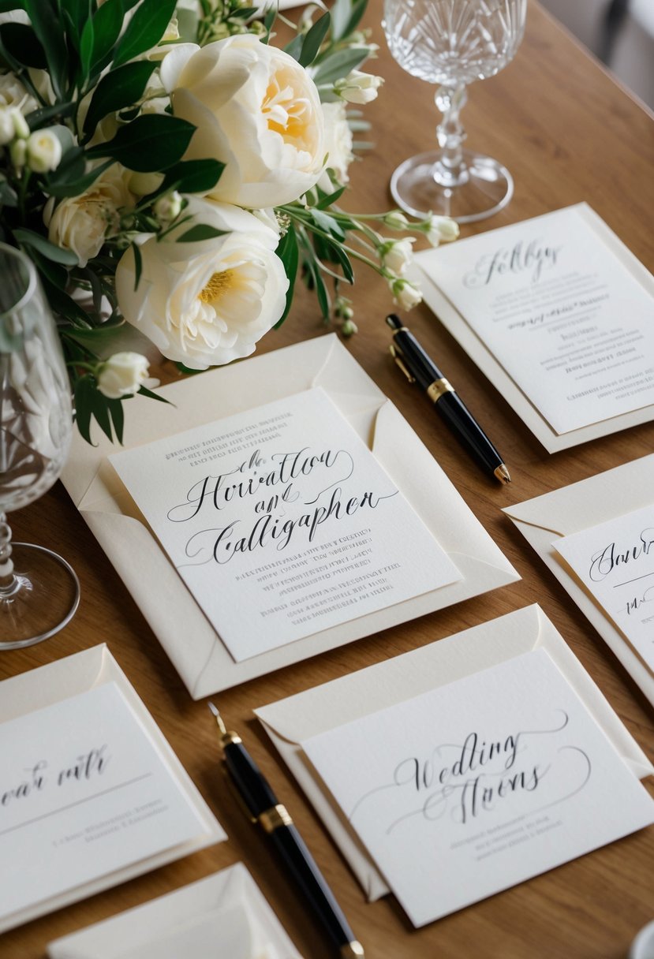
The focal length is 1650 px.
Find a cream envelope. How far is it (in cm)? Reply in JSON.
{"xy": [235, 399], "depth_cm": 92.3}
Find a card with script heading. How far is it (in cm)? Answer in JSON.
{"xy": [283, 524], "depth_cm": 86.3}
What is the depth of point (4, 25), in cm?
79.1
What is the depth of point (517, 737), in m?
0.782
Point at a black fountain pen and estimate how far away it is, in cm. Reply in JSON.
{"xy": [444, 399], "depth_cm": 92.3}
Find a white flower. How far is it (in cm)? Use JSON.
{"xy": [206, 287], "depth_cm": 81.8}
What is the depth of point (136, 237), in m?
0.784
